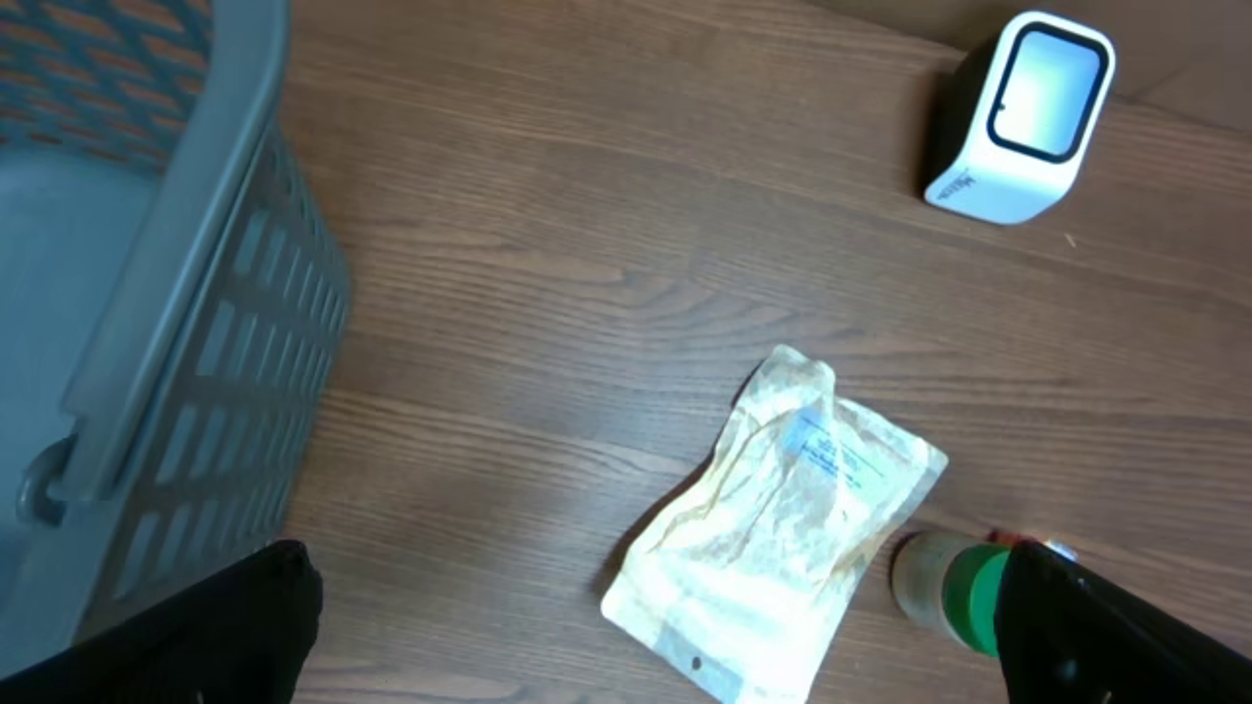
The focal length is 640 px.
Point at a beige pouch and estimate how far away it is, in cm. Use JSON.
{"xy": [750, 558], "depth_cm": 41.4}
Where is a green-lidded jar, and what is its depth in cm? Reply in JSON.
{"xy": [949, 566], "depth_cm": 38.6}
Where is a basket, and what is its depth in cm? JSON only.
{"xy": [177, 292], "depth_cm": 15.7}
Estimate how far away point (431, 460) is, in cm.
41.9
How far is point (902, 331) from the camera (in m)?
0.482
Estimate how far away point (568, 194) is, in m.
0.458
